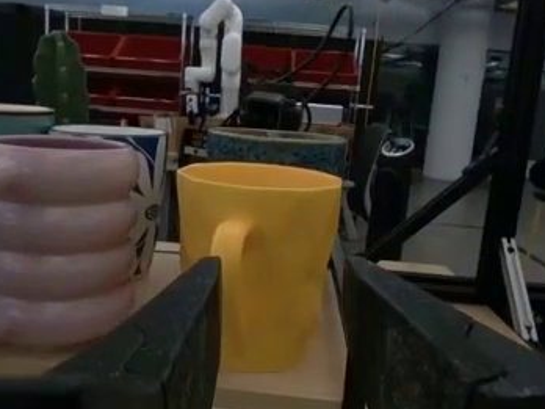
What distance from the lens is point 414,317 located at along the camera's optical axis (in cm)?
7.8

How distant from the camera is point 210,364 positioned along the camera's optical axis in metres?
0.088

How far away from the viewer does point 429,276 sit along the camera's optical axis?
813 millimetres

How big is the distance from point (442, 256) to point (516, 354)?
3.381 metres

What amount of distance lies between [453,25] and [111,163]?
5006mm

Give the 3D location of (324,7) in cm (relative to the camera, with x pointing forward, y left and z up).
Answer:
(472.2, -48.2, 184.0)

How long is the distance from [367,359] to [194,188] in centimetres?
17.2

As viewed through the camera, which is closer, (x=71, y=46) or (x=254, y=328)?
(x=254, y=328)

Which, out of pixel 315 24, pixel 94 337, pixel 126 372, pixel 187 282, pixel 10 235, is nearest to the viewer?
pixel 126 372

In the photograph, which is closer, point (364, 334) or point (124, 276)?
point (364, 334)

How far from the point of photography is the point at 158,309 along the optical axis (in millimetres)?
78

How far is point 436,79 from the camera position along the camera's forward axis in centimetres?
471.2

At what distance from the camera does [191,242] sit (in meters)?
0.260

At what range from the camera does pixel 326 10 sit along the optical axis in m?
4.724

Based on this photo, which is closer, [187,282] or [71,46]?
[187,282]

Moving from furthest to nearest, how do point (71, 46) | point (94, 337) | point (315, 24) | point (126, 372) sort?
point (315, 24) → point (71, 46) → point (94, 337) → point (126, 372)

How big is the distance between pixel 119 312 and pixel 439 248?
3.359 meters

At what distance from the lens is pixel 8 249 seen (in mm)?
240

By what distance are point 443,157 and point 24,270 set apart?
4.833m

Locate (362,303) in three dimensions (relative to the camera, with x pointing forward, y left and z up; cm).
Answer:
(9.4, -1.6, -1.8)

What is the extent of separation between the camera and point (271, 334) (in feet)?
0.838

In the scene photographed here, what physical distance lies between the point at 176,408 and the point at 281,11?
4.954 m

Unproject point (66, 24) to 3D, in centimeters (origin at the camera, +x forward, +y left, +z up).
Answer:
(429.4, 180.2, 157.3)
